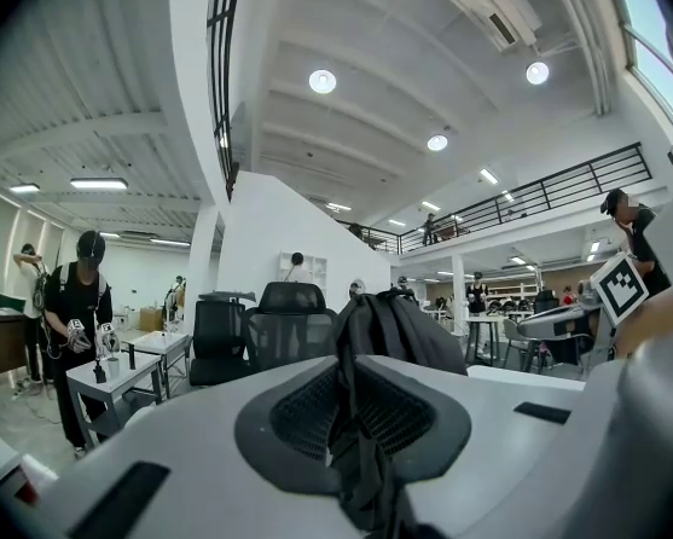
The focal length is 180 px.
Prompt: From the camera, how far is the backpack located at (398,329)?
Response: 0.26 metres

